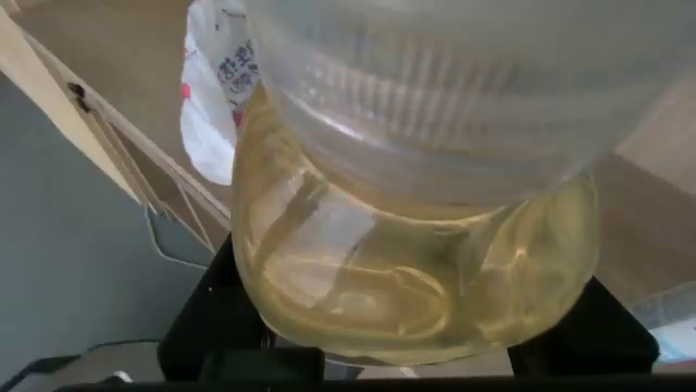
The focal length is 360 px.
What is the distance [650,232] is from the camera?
452mm

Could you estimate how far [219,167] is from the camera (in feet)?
1.265

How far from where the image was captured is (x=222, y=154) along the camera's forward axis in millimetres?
373

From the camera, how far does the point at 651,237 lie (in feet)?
1.472
